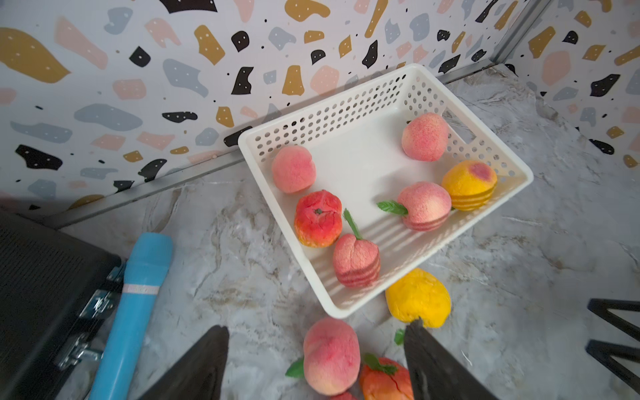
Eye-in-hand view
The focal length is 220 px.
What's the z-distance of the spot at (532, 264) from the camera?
348 mm

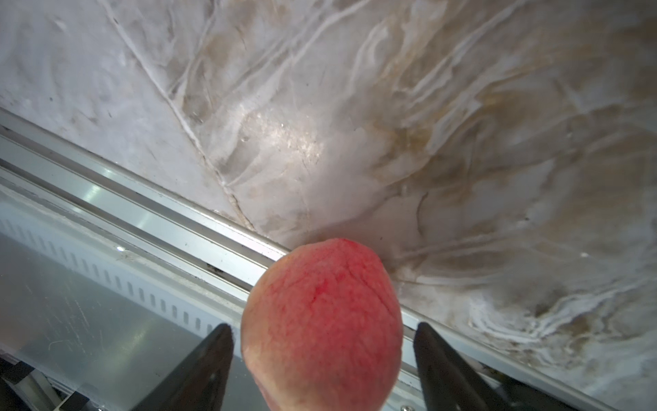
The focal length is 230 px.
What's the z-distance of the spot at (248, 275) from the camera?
153 mm

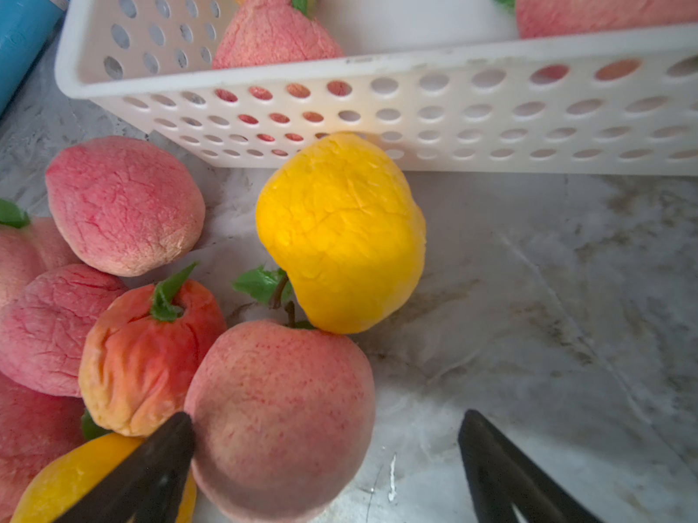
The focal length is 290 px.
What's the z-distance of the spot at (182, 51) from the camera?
147 mm

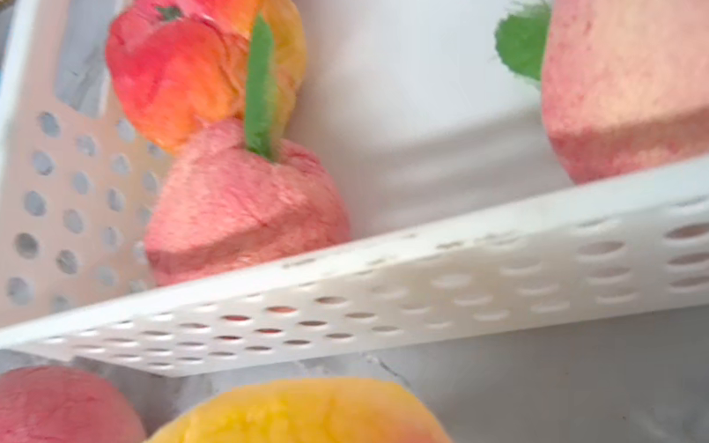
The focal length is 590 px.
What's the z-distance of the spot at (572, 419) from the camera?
156 mm

